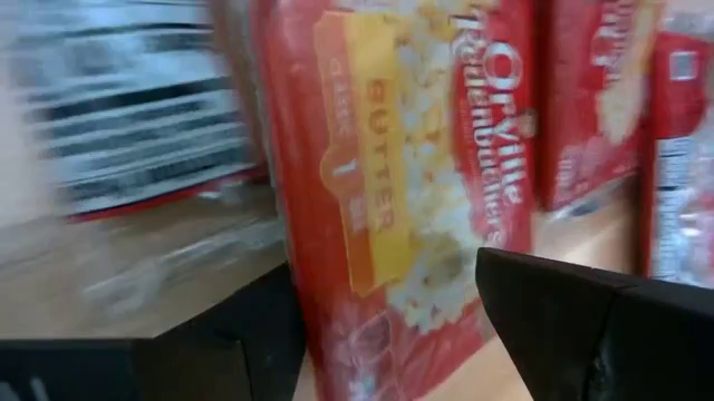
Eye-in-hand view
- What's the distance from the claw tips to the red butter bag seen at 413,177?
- Approx. 1.1in.
